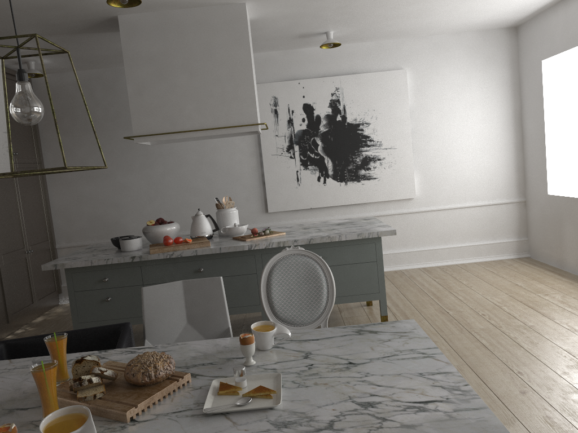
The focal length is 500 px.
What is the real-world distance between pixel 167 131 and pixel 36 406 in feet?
7.90

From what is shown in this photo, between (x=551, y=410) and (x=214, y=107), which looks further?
(x=214, y=107)

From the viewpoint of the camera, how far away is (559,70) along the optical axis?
15.4 ft

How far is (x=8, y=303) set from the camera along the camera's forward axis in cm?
429

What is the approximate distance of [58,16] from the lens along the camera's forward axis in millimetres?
3396

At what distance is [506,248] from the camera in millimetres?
5296

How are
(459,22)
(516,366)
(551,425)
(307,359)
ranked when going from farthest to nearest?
(459,22) → (516,366) → (551,425) → (307,359)

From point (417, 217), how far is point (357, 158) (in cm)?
90

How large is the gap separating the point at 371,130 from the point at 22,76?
408 cm

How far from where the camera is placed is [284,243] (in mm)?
3311

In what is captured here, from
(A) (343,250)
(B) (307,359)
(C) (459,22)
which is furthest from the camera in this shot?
(C) (459,22)

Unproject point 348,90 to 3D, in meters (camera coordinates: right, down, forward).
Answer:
(0.61, -1.28, 5.09)

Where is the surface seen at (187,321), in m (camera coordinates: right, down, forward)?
(-0.47, 0.48, 2.30)

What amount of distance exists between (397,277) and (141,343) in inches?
99.7

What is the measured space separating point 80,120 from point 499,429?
500 cm

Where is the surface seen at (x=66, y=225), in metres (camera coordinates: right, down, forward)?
(-2.33, 0.10, 5.24)

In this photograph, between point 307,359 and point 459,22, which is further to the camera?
point 459,22

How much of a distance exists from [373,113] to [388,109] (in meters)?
0.16

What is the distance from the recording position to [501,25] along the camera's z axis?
4956mm

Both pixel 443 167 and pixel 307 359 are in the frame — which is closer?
pixel 307 359

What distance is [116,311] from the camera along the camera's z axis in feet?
11.3

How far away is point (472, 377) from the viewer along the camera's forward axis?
266 centimetres

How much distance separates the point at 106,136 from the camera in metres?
5.15
